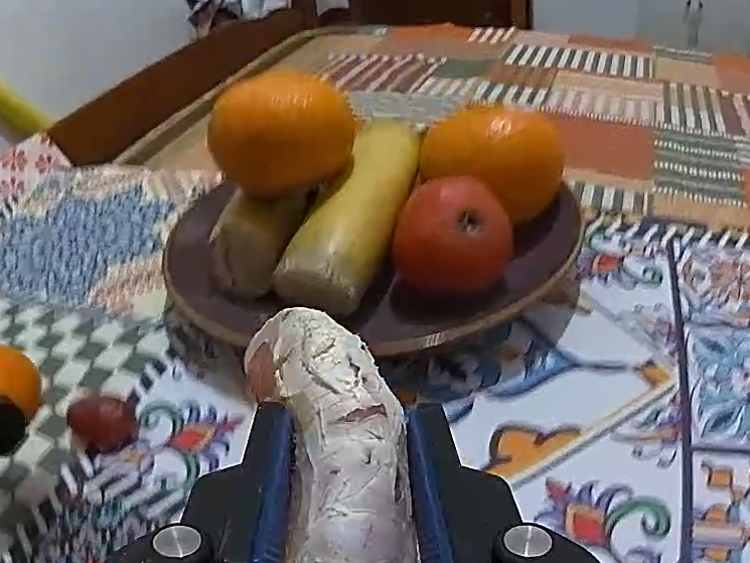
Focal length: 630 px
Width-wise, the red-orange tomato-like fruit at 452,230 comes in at 4.5cm.
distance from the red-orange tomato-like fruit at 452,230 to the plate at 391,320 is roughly 4.5cm
